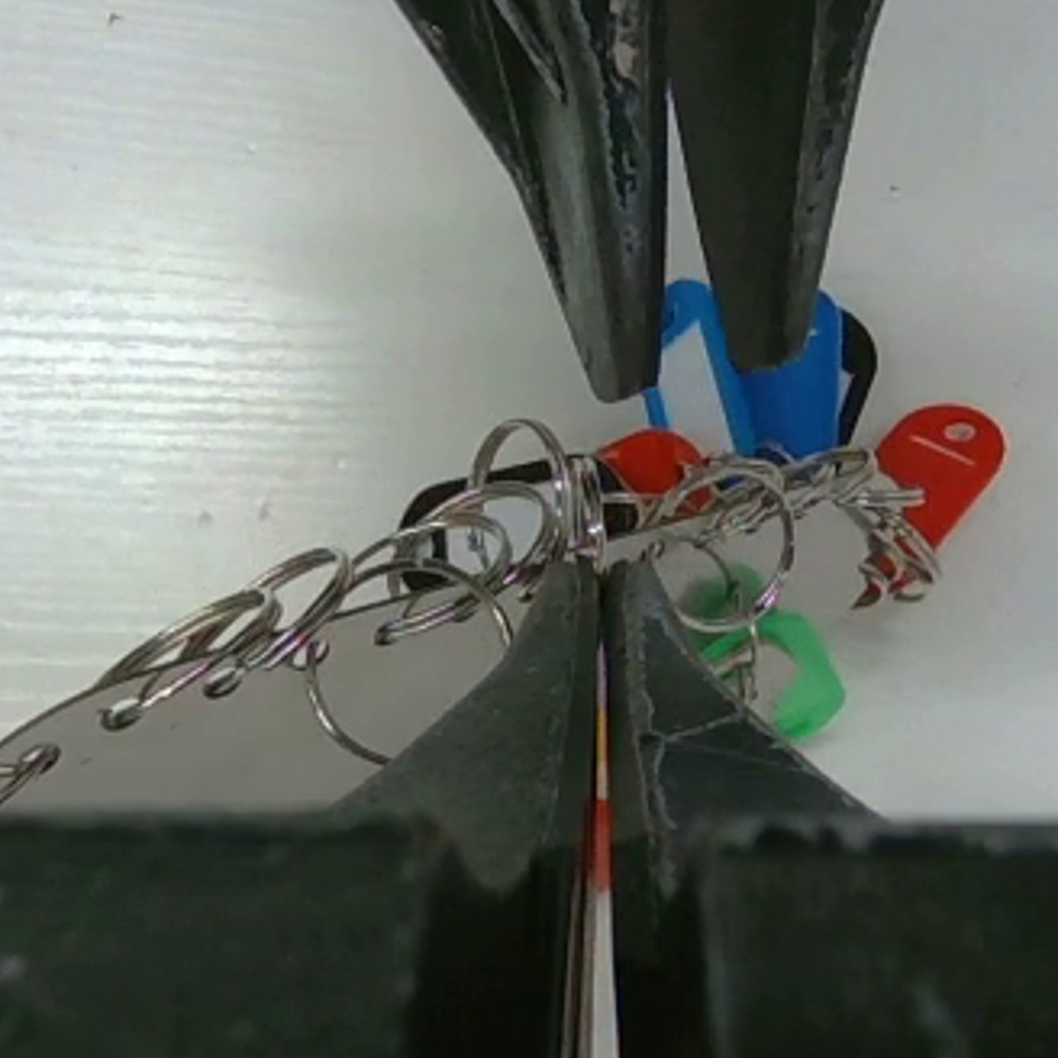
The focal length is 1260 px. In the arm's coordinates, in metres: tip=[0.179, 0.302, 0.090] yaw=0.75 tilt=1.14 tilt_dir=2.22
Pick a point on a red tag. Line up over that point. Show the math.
Red tag: at (949, 453)
Where the gripper would land: (513, 644)
Offset right in the picture ≈ 0.085 m
Offset up in the picture ≈ 0.038 m
Picture right, in the arm's axes = (cos(yaw), sin(yaw)) = (cos(0.75), sin(0.75)) = (0.732, 0.682)
Picture up, in the arm's axes = (-sin(yaw), cos(yaw)) = (-0.682, 0.732)
Move = offset right · picture right + offset up · picture up = 0.085 · (0.732, 0.682) + 0.038 · (-0.682, 0.732) = (0.036, 0.086) m
Goal = tip + move = (0.179, 0.302) + (0.036, 0.086) = (0.215, 0.388) m
Length of the move = √(0.036² + 0.086²) = 0.093 m
Lined up to begin with (within 0.02 m)? 0.093 ≥ 0.02, so no
